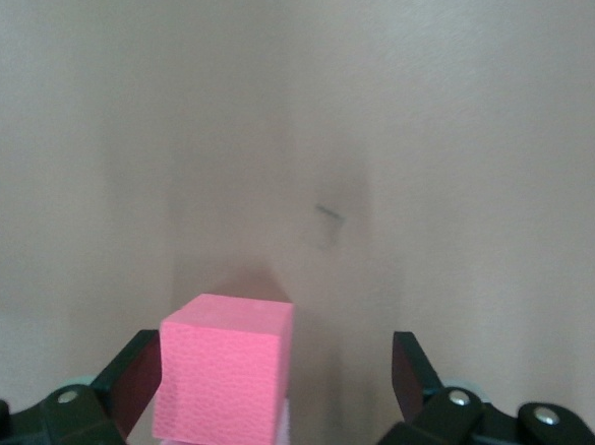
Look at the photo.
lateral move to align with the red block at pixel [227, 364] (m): left by 0.022
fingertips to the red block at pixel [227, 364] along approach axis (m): 0.007
